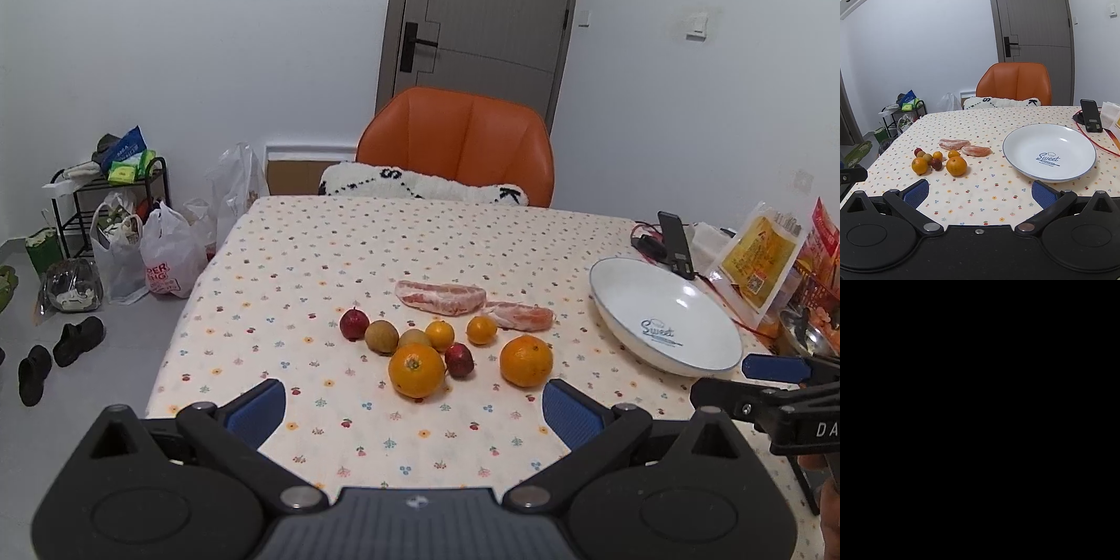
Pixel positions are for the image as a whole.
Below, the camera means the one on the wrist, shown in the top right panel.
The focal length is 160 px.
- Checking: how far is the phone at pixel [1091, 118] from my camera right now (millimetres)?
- 412 millimetres
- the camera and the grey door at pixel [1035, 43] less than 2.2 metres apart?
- yes
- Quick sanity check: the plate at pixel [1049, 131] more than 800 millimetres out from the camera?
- no
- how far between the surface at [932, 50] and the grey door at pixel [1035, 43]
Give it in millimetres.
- 1174 millimetres
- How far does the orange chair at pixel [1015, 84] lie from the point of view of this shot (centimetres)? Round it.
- 92 centimetres
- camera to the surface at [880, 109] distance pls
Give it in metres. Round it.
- 2.16 metres
